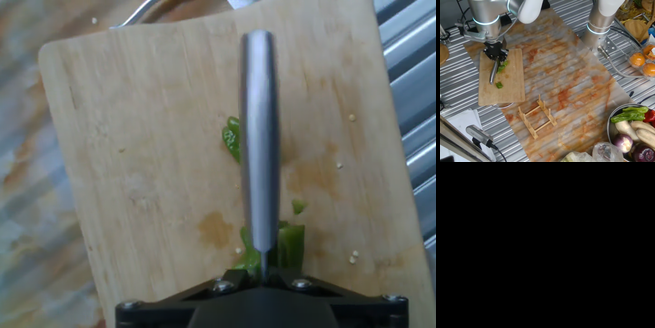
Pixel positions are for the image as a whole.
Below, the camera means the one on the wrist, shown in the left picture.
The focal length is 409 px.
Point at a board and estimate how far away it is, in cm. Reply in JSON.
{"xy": [133, 173], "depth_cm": 28.9}
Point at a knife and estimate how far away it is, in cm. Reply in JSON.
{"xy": [260, 137], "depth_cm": 14.5}
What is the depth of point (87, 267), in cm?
30.8
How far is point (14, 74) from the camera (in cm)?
29.8
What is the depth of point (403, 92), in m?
0.31
